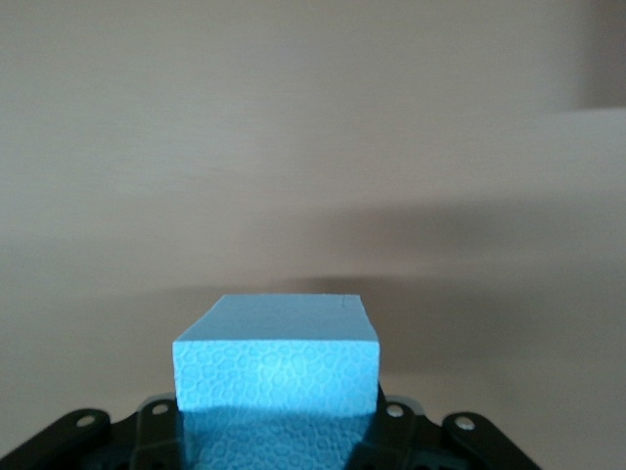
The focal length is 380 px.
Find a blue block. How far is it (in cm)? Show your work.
Location: (277, 371)
Edges: (175, 382), (377, 381)
Apparent span = sqrt((377 - 175)^2 + (382 - 381)^2) = 202 px
Real span ≈ 6.0 cm
Distance = focal length * real span / apparent span = 380 * 6.0 / 202 = 11.3 cm
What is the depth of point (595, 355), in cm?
23.7
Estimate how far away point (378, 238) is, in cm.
23.5
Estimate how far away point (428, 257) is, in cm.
23.4
